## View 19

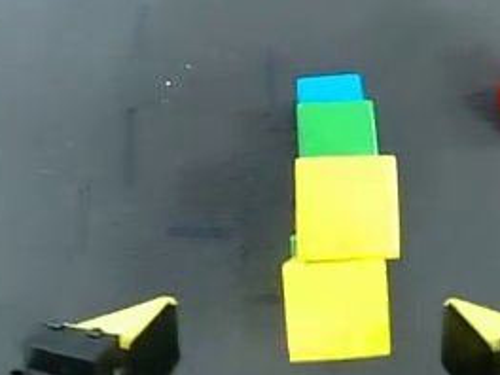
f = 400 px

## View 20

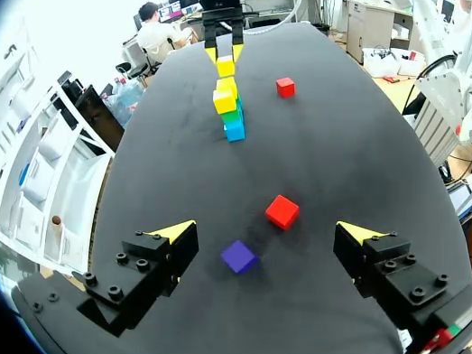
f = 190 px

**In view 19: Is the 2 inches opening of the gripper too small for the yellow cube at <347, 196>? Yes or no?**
No.

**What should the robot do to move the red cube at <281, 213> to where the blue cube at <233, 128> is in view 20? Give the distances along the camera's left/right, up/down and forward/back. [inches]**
Left by 3 inches / up by 5 inches / forward by 4 inches.

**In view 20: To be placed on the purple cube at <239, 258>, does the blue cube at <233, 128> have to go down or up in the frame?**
Down.

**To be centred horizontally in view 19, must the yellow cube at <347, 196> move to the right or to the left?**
Left.

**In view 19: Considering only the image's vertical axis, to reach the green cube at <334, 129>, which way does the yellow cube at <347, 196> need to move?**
Up.

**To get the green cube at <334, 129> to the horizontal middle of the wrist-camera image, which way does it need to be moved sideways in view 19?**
Left.

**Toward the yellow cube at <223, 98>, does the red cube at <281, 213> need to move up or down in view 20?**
Up.

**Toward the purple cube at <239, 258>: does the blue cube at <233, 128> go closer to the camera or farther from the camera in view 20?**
Closer.

